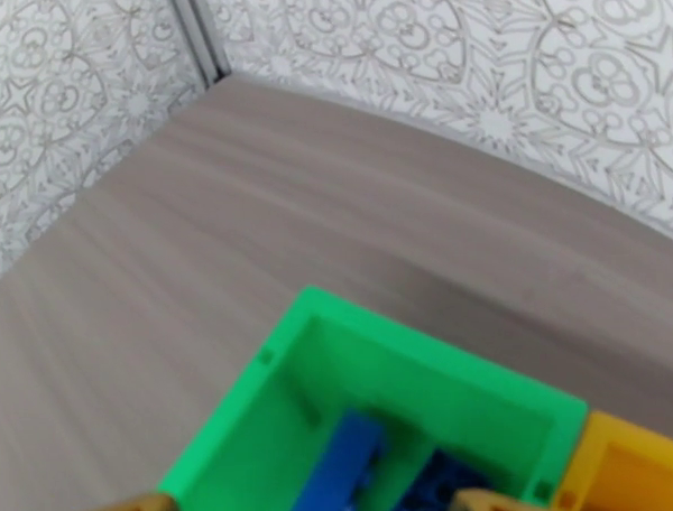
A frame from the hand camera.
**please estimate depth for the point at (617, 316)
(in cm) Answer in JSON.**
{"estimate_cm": 23.7}

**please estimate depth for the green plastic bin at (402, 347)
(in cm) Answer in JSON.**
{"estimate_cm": 16.8}

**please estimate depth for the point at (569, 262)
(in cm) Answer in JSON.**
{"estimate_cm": 26.7}

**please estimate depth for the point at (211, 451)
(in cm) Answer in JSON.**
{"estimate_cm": 15.3}

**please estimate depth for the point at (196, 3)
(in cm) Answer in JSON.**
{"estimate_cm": 46.5}

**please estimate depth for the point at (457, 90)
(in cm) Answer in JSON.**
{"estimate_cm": 35.7}

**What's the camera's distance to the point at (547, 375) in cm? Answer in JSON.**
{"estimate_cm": 22.6}

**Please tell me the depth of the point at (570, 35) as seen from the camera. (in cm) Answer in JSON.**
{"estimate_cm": 25.3}

